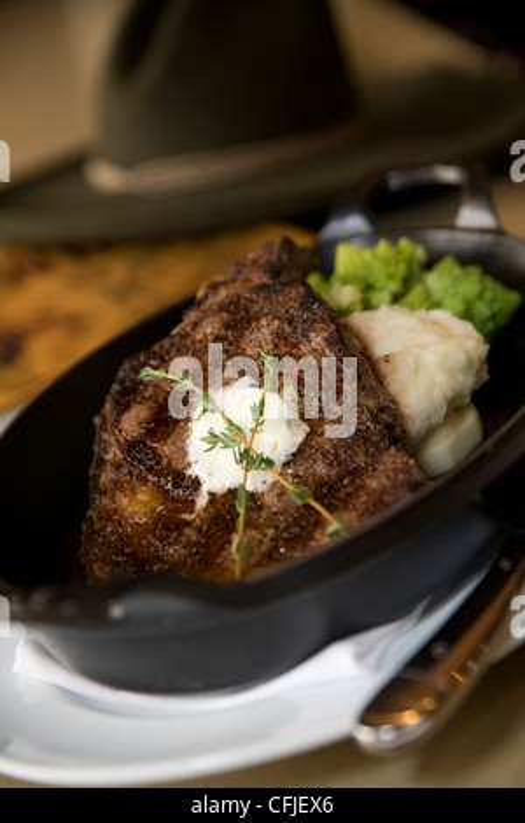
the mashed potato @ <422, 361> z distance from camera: 675 millimeters
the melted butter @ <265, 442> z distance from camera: 632 millimeters
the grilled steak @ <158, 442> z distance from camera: 661 millimeters
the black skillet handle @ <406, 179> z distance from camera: 825 millimeters
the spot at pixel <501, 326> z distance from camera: 756 millimeters
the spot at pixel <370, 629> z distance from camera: 599 millimeters
